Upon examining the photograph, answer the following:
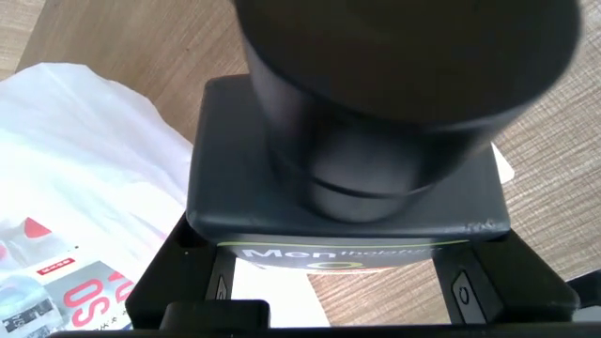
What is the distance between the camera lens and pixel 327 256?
0.092 m

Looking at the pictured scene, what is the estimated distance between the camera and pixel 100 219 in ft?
0.598

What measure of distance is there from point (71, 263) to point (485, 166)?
0.202 metres

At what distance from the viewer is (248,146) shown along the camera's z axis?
76 mm

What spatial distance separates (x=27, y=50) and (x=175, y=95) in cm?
21.7

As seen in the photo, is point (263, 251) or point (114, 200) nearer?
point (263, 251)

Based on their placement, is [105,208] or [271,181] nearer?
[271,181]

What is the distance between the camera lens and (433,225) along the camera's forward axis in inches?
2.84

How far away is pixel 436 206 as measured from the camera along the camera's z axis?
7.4cm

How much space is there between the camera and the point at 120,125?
21.8 centimetres

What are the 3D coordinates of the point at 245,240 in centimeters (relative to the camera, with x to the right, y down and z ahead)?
(-1.3, 1.8, 7.7)

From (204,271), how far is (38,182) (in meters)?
0.168

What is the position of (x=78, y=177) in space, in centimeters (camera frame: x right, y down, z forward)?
(-13.5, 0.6, 18.6)

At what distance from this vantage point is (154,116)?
239mm

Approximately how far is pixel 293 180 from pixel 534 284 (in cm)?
6.1

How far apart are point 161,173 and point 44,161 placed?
0.065 meters

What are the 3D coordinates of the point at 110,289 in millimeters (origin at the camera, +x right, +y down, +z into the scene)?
(-104, 68, 169)

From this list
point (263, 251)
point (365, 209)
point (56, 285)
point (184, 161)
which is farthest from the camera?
point (184, 161)

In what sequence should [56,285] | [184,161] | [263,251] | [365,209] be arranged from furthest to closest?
[184,161] > [56,285] > [263,251] > [365,209]

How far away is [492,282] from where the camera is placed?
0.071 meters

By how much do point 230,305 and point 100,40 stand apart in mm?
322

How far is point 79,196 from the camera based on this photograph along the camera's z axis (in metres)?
0.185

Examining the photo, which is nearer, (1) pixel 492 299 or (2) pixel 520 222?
(1) pixel 492 299
